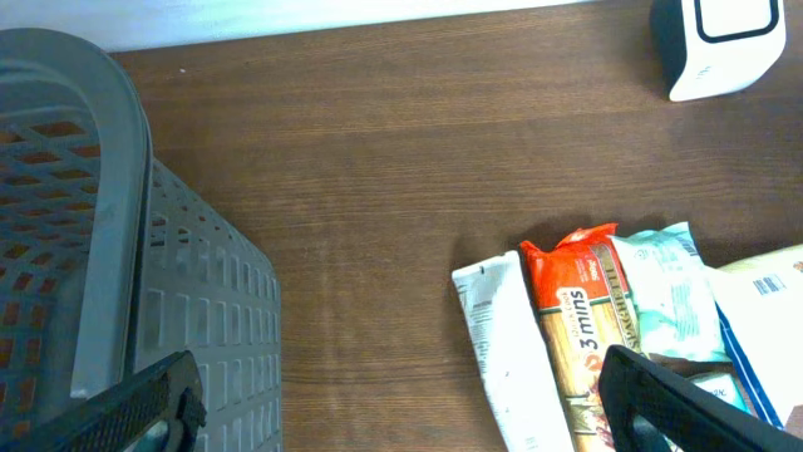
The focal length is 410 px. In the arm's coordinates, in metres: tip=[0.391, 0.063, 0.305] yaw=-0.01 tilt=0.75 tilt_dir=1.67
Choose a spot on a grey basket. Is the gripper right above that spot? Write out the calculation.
Grey basket: at (82, 180)
Going straight down, the gripper lands at: (435, 354)
Gap right in the image ~ -0.245 m
Gap up in the image ~ 0.118 m
Image right, in the arm's axes = (cos(yaw), sin(yaw)) = (cos(-0.01), sin(-0.01)) = (1.000, -0.010)
Image up, in the arm's axes = (-sin(yaw), cos(yaw)) = (0.010, 1.000)
Move = gap right * image right + gap up * image up = -0.245 * (1.000, -0.010) + 0.118 * (0.010, 1.000) = (-0.244, 0.120) m
New position = tip + move = (0.391, 0.063) + (-0.244, 0.120) = (0.147, 0.183) m
Length of the move = sqrt((-0.244)**2 + 0.120**2) = 0.272 m
Lined up (within 0.02 m)? 0.272 >= 0.02, so no
